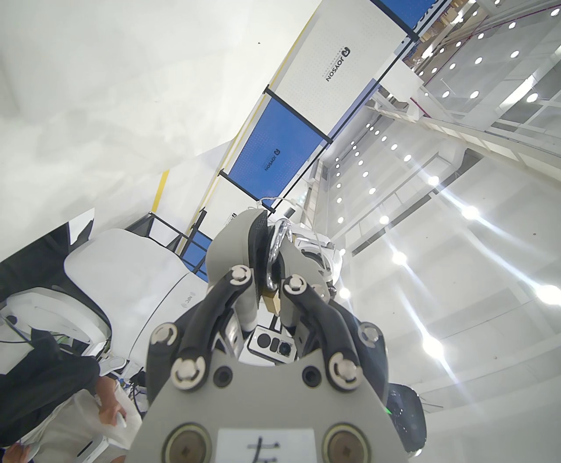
Input: How far away from the viewer does point <199, 133> sit?
Output: 0.44 m or so.
Input: How much distance lies between point <390, 137> and point <393, 201>, point to point?
Output: It's about 3.20 m.
Input: Camera-to-point <412, 129> range?
Output: Around 8.46 m.
Input: please estimate depth for point <393, 201>
Output: Looks like 8.33 m.
Input: Could you estimate how far point <488, 98> is from the camera?
Output: Approximately 5.72 m.
Input: Can you tell how far point <481, 345> is from the camera?
Output: 5.21 m or so.
